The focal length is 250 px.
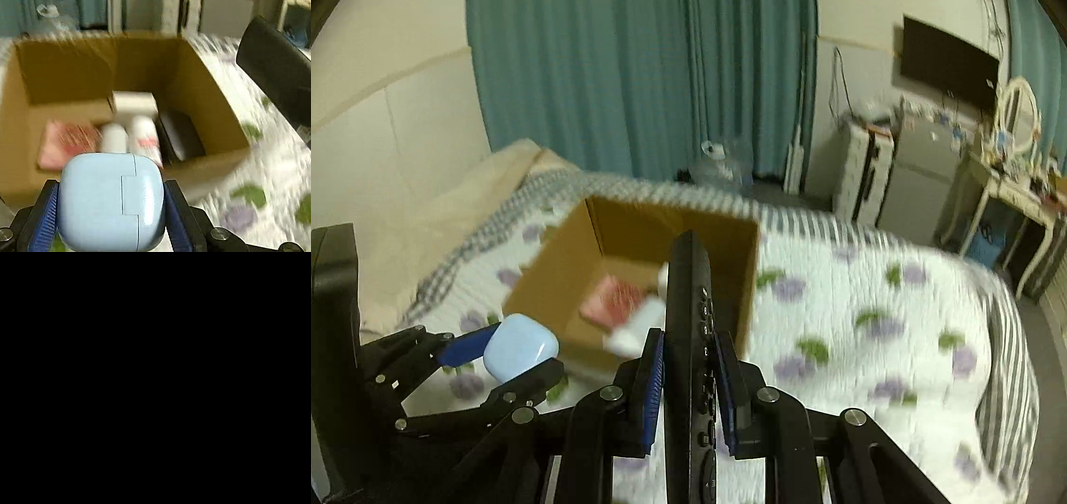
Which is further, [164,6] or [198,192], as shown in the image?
[164,6]

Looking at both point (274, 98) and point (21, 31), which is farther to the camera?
point (21, 31)

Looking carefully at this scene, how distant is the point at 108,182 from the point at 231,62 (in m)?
0.410

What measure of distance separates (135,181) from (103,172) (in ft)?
0.047

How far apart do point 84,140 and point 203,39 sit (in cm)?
34.0

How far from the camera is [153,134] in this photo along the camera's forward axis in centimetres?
29.4

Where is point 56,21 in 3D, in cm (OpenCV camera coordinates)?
(-57.5, -63.2, 134.3)

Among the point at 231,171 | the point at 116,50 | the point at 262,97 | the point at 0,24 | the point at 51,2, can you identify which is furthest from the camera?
the point at 51,2

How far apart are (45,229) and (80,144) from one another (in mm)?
211

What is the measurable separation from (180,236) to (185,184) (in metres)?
0.124

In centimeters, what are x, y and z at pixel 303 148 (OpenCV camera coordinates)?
(20.8, 3.2, 30.9)

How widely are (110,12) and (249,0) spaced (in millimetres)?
1127

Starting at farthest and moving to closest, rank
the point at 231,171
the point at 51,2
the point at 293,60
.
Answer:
the point at 51,2 > the point at 231,171 > the point at 293,60

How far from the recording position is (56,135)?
289 millimetres

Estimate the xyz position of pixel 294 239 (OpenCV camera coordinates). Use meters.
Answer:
(0.160, 0.124, 0.232)

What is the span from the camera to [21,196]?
14.7cm

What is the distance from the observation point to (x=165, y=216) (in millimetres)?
103

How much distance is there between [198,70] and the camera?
29.0 centimetres

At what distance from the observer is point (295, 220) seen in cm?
24.9

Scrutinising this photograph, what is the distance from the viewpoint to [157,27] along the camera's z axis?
69.01 inches

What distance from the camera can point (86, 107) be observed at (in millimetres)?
337

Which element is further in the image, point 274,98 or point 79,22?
point 79,22

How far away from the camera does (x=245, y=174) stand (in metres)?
0.292
